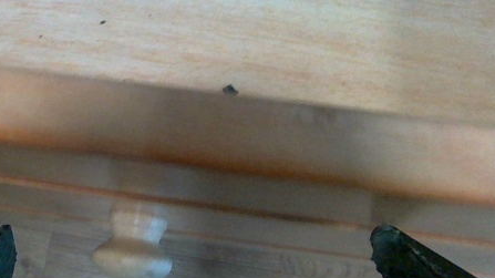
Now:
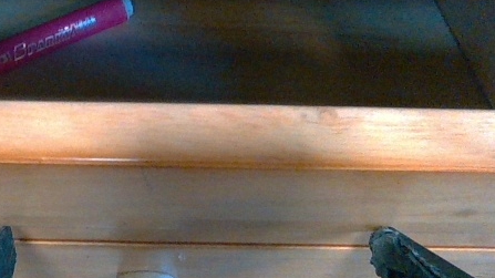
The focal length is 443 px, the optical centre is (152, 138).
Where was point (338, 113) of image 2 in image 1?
moved
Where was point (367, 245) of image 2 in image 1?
moved
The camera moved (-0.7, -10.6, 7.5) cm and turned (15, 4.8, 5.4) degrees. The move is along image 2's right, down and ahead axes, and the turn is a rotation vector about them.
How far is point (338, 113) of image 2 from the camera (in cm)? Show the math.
Match in image 1: it moved, so can't triangulate
Depth ≈ 7.5 cm
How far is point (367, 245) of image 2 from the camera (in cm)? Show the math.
Match in image 1: it moved, so can't triangulate
Depth ≈ 9.9 cm
